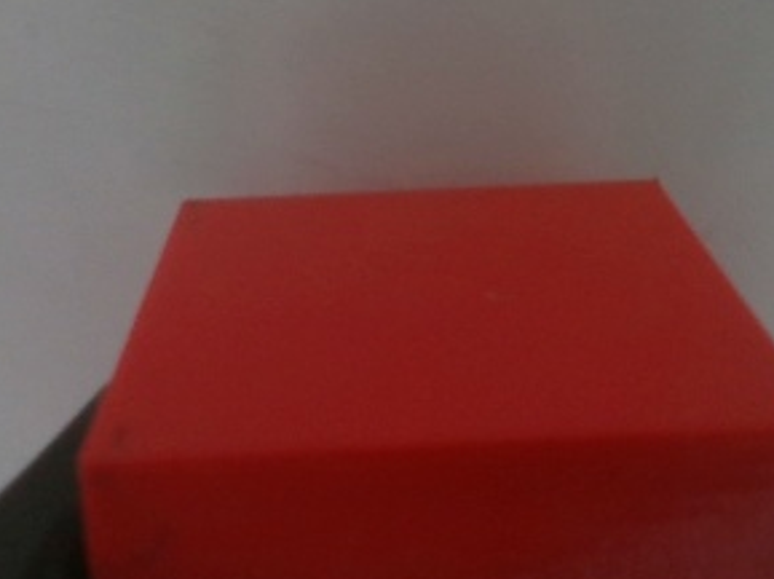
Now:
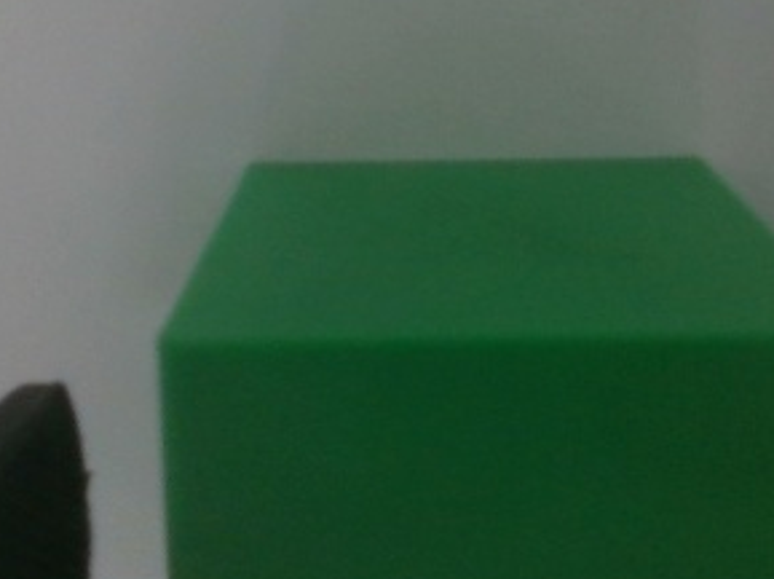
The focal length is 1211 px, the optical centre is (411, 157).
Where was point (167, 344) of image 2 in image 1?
moved
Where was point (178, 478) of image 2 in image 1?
moved
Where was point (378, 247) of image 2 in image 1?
moved
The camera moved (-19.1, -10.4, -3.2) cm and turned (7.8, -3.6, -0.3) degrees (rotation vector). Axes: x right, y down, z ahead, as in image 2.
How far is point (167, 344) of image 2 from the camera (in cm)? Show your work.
Match in image 1: it moved, so can't triangulate
Depth by eye ≈ 9.7 cm
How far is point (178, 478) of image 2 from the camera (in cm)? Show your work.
Match in image 1: it moved, so can't triangulate
Depth by eye ≈ 9.8 cm
